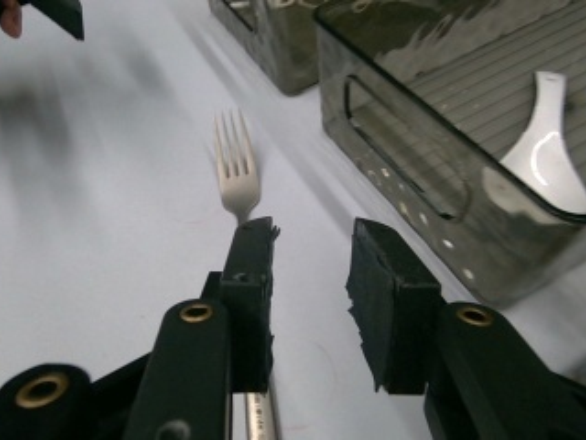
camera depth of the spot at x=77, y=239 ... 23.1 centimeters.
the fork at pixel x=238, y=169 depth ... 24.4 centimeters.
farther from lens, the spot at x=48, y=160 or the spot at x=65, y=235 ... The spot at x=48, y=160.
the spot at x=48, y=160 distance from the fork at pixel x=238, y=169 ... 14.4 centimeters.
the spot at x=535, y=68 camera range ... 26.8 centimeters.
